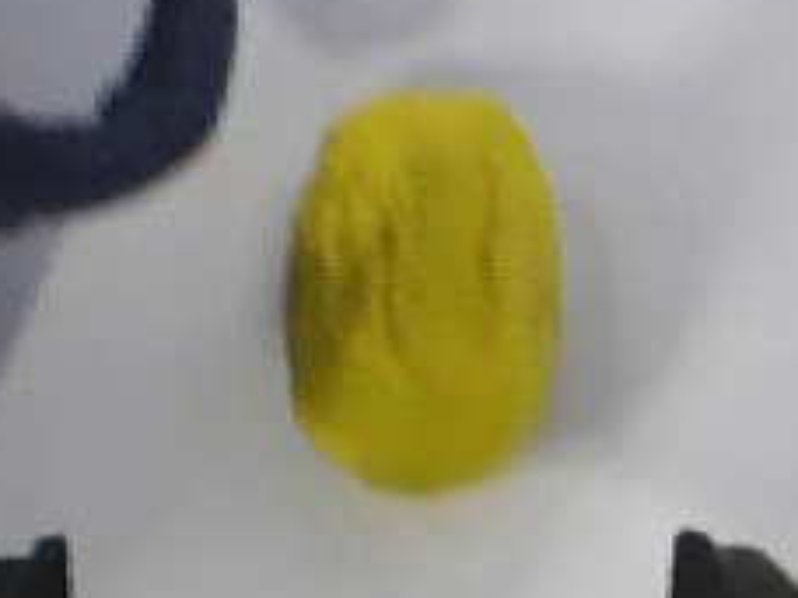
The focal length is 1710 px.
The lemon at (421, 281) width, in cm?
4.2 cm

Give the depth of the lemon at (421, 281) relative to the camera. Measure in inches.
10.1 in

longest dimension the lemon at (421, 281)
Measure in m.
0.066 m

